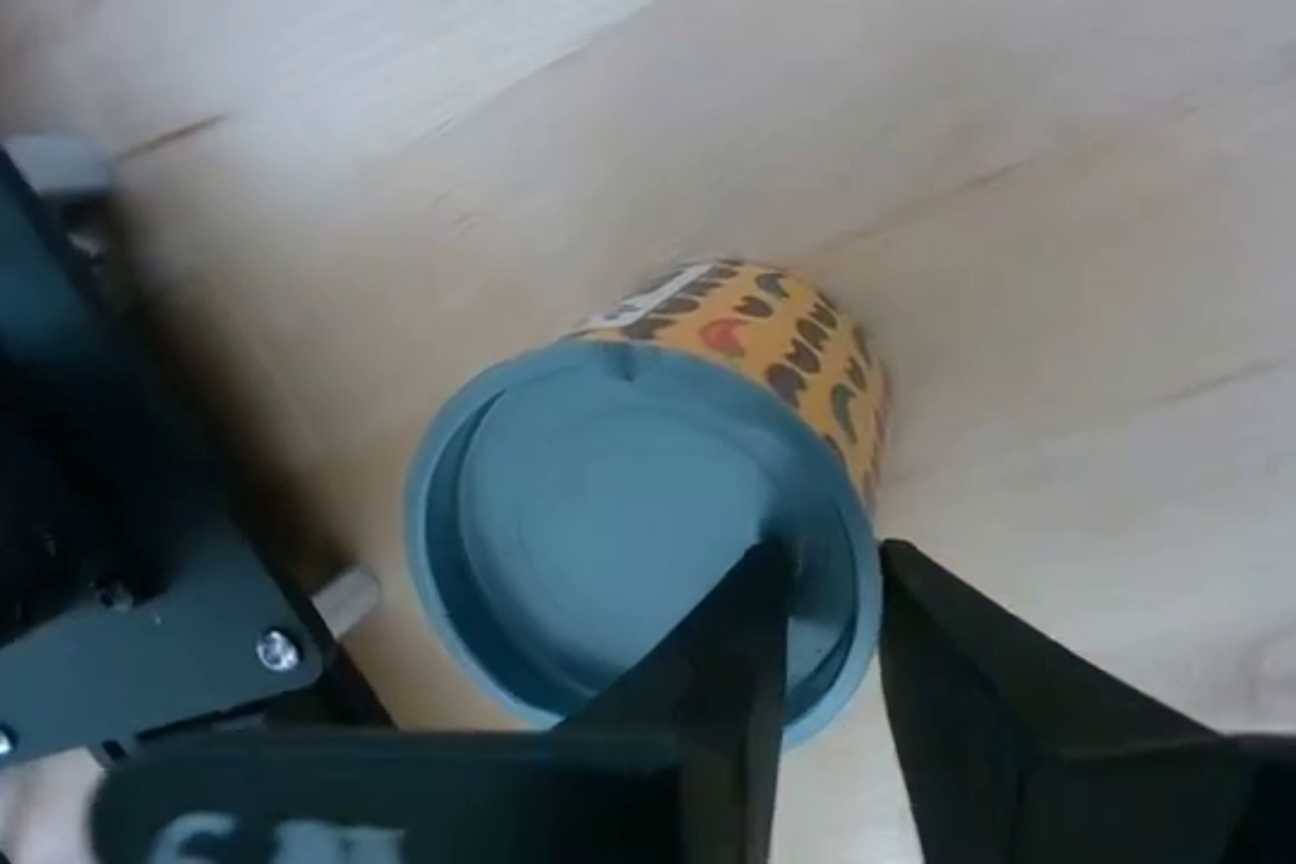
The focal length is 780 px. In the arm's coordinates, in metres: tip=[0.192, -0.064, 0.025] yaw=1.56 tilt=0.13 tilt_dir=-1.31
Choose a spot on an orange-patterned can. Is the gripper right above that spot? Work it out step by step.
Orange-patterned can: at (661, 529)
Spot straight below the gripper: (823, 575)
Offset right in the picture ≈ -0.021 m
Offset up in the picture ≈ 0.011 m
Picture right, in the arm's axes = (cos(yaw), sin(yaw)) = (cos(1.56), sin(1.56)) = (0.011, 1.000)
Picture up, in the arm's axes = (-sin(yaw), cos(yaw)) = (-1.000, 0.011)
Move = offset right × picture right + offset up × picture up = -0.021 × (0.011, 1.000) + 0.011 × (-1.000, 0.011) = (-0.011, -0.021) m
Goal = tip + move = (0.192, -0.064) + (-0.011, -0.021) = (0.181, -0.085) m
Length of the move = √((-0.011)² + (-0.021)²) = 0.024 m
Lined up (within 0.02 m)? 0.024 ≥ 0.02, so no
